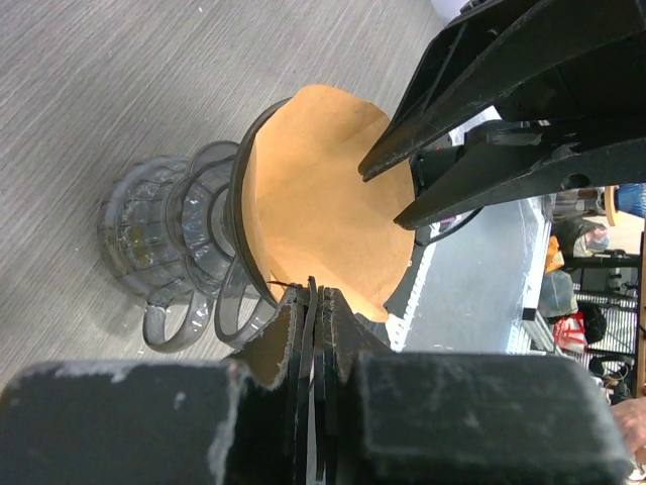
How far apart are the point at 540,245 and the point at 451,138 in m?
0.486

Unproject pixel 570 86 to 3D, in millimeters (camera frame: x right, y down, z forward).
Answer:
(100, -64, 159)

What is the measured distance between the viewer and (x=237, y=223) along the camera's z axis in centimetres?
14.6

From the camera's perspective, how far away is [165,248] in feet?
0.735

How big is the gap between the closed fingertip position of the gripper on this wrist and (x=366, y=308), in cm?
3.6

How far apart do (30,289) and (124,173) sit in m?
0.092

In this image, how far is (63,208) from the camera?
0.834 ft

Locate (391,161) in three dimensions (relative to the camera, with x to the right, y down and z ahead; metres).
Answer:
(0.031, -0.038, 0.181)

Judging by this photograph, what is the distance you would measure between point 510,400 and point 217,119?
34.4 cm

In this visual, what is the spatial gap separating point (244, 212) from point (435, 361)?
0.392 ft

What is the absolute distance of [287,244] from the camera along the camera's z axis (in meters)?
0.208

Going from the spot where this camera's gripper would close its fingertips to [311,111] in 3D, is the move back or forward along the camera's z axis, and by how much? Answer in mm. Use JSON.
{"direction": "forward", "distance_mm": 23}

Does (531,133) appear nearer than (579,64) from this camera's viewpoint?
No

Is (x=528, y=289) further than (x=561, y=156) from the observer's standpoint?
Yes

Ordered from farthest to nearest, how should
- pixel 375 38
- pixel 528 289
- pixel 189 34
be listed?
pixel 528 289, pixel 375 38, pixel 189 34

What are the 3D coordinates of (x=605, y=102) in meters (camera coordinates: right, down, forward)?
(0.109, -0.055, 0.152)

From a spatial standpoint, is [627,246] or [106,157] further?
[627,246]

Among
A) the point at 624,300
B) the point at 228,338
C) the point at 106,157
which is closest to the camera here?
the point at 228,338

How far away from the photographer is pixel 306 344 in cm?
9.3

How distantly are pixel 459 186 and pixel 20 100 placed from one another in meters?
0.263

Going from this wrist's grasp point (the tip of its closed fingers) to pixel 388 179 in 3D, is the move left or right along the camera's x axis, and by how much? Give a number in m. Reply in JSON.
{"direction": "right", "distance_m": 0.037}

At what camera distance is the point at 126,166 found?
0.284 m

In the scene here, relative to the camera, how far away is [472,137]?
481mm

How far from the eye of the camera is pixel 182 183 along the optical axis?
22.0 centimetres

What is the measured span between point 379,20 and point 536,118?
1.304ft

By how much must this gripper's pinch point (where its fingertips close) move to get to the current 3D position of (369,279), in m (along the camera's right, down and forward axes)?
(0.026, -0.001, 0.046)

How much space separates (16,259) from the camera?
0.236 meters
